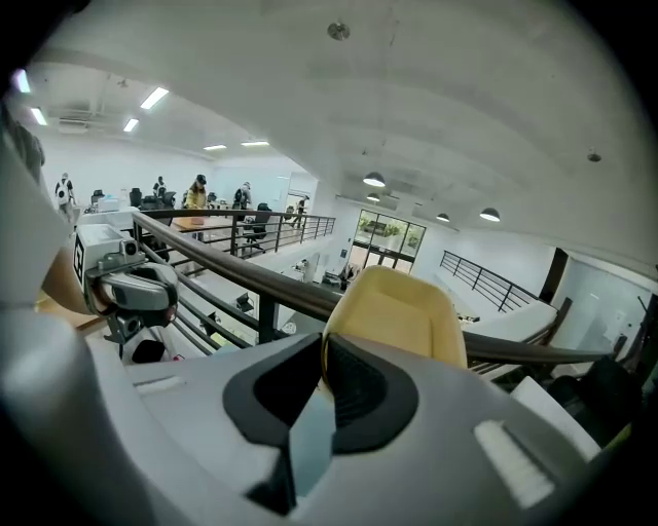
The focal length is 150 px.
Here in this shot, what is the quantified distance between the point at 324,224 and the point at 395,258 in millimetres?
4048

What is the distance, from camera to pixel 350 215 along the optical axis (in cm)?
765.1

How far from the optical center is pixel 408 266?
7545mm

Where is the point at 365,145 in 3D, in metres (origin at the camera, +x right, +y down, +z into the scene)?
(1.209, -3.342, 3.963)

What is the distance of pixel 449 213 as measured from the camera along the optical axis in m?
5.820

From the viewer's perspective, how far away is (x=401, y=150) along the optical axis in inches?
144.59

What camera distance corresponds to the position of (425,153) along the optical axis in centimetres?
339.9

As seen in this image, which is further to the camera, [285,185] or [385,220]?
[385,220]

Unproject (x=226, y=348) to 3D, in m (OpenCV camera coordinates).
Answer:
(-0.339, 0.316, 0.441)

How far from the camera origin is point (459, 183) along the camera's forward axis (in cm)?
400.3

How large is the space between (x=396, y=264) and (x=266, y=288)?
8.233m

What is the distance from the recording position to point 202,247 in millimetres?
549

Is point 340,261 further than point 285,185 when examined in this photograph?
Yes

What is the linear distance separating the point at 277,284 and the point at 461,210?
832.6 cm

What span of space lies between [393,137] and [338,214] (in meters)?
4.742

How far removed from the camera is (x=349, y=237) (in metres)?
7.918

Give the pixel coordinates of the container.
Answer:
(399,314)

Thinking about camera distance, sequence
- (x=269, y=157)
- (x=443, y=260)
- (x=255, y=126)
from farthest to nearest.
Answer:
(x=443, y=260)
(x=269, y=157)
(x=255, y=126)
